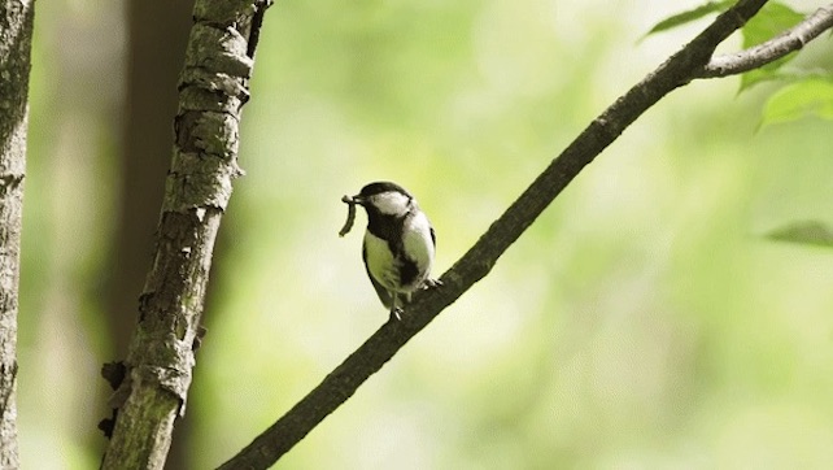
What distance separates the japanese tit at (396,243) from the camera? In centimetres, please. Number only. 114.3
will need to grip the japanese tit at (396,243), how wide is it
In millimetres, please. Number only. 57
